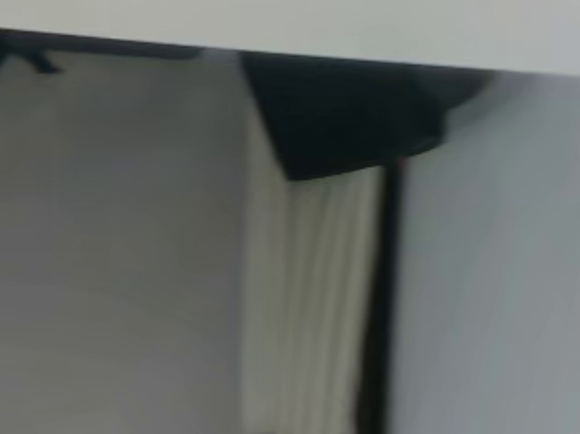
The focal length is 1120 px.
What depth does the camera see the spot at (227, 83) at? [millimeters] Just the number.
1473
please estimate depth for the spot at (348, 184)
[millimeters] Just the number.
1240
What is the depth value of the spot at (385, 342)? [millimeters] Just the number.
1223
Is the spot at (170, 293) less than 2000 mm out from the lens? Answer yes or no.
Yes
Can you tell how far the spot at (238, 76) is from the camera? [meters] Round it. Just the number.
1.47
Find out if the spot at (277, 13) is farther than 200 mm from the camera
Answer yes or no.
Yes
